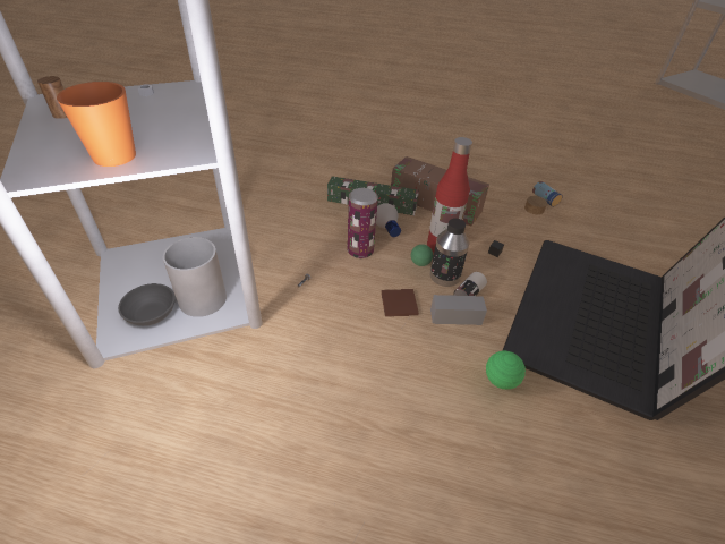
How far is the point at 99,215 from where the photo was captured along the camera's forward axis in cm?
95.7

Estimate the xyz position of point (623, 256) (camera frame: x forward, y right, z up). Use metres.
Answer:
(0.933, 0.535, 0.031)

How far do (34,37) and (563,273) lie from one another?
204.7 centimetres

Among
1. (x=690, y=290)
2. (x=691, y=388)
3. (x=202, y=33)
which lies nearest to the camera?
(x=202, y=33)

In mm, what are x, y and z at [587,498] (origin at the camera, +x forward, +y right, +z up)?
(580, 286, -288)

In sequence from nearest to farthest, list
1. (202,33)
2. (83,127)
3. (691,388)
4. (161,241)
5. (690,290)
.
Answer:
(202,33), (83,127), (691,388), (690,290), (161,241)

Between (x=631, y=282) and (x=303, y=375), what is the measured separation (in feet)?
2.08

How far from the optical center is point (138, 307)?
762 millimetres

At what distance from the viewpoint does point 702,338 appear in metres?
0.64

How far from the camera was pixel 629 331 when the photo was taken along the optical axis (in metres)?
0.77

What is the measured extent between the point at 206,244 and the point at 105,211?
1.234ft

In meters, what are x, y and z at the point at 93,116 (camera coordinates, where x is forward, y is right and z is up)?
(0.485, -0.286, 0.166)

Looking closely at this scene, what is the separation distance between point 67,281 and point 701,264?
109.1cm

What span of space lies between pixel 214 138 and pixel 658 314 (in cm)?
78.0

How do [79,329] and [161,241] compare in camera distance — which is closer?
[79,329]

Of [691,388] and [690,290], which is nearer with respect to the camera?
[691,388]

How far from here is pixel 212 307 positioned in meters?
0.76

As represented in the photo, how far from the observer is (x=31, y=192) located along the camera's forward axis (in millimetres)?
497

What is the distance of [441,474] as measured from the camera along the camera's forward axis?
59.4 centimetres

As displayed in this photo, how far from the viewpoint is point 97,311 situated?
29.94 inches

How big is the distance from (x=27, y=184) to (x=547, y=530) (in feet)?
2.37

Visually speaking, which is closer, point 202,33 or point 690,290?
point 202,33

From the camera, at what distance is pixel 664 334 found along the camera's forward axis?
74.7 centimetres
